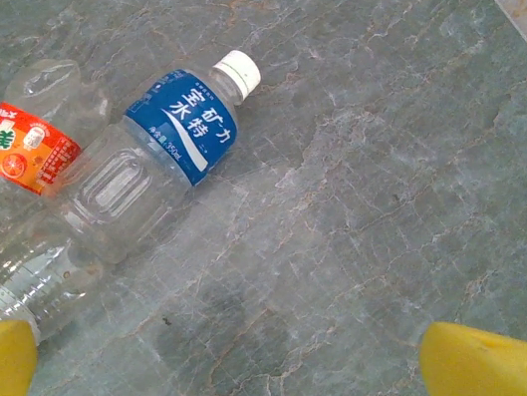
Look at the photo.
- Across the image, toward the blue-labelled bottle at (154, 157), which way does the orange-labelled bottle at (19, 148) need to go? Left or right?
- right
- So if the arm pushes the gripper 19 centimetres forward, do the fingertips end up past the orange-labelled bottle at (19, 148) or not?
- yep
